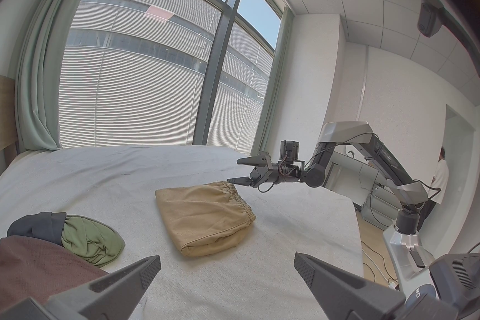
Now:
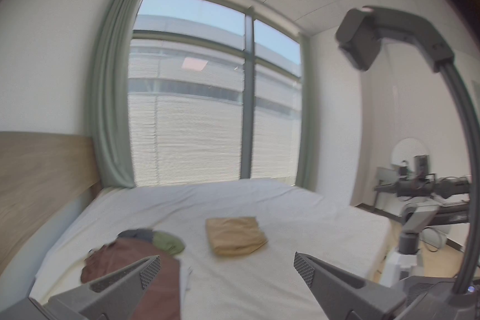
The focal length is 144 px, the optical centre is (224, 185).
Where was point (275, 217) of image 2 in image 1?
[249, 190]
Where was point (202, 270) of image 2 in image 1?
[166, 292]
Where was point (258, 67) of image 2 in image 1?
[234, 27]
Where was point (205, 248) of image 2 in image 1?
[161, 244]
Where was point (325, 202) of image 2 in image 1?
hidden
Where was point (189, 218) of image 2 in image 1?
[130, 190]
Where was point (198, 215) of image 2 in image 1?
[144, 186]
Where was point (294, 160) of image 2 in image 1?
[252, 133]
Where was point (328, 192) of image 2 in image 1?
hidden
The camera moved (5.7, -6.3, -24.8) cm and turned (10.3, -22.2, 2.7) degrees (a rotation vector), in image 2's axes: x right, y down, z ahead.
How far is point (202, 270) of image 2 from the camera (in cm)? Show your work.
Same point in image 1: (166, 292)
Lens distortion: too large to triangulate
Depth by eye: about 42.9 cm
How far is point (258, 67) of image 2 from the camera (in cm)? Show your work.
Same point in image 1: (234, 27)
Lens distortion: too large to triangulate
Depth by eye: about 158.0 cm
